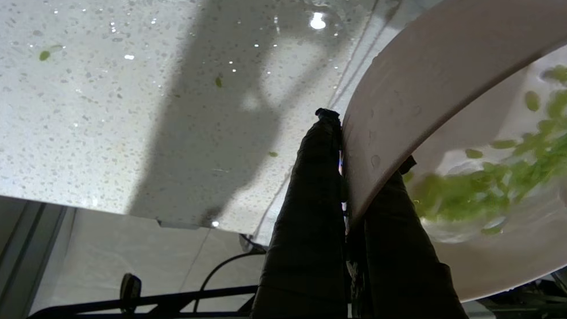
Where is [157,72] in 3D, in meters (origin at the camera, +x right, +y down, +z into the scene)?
(-0.087, -0.060, 0.261)

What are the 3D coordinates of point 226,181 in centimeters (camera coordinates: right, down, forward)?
(-5.1, 1.9, 33.8)

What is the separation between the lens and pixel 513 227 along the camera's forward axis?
0.534ft

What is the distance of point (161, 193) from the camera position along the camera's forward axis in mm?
335

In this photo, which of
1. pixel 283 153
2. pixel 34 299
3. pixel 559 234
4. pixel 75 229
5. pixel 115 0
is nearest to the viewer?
pixel 559 234

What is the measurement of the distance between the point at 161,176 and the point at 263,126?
98 mm

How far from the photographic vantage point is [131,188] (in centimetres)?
32.5

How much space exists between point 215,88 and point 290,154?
8.9 cm

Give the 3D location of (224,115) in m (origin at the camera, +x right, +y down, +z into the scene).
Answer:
(-0.046, -0.034, 0.293)

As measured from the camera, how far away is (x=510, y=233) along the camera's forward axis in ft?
0.54

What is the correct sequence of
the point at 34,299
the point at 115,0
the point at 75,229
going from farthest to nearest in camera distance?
the point at 75,229, the point at 34,299, the point at 115,0

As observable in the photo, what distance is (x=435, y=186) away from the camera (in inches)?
6.10

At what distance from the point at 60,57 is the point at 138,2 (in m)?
0.06

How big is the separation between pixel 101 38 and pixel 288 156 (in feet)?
0.54

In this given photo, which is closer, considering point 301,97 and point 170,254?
point 301,97

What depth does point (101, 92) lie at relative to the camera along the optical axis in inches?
10.41

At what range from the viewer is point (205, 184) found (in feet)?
1.10

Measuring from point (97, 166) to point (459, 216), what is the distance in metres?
0.27

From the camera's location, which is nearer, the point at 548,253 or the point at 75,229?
the point at 548,253

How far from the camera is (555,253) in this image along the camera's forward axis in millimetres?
156

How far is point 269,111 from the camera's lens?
29.6cm

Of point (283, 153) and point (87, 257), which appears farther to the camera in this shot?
point (87, 257)

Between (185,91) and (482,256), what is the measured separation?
217 millimetres
